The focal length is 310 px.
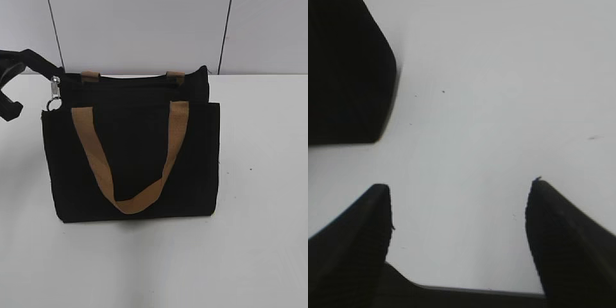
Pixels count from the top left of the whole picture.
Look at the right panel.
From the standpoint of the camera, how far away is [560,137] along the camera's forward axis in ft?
1.28

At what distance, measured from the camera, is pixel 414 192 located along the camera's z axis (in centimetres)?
37.4

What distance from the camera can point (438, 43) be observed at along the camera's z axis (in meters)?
0.52

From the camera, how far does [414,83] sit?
478 mm

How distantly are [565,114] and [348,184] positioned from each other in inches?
11.35

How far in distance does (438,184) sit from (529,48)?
263 millimetres

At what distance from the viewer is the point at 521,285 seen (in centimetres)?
30.5

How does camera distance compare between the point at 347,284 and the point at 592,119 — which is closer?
the point at 347,284

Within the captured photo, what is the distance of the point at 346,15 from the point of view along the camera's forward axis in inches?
13.74

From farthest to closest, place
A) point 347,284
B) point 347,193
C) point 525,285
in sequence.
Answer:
point 347,193 > point 525,285 > point 347,284

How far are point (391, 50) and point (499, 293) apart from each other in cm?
36.3

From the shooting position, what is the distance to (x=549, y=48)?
18.82 inches

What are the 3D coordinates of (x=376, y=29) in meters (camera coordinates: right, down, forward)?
(-0.117, -0.171, 0.428)

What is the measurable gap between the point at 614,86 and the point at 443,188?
10.47 inches

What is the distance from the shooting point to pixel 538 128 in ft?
1.31

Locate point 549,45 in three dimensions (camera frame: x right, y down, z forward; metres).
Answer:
(0.134, -0.167, 0.483)

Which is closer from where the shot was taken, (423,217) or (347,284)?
(347,284)
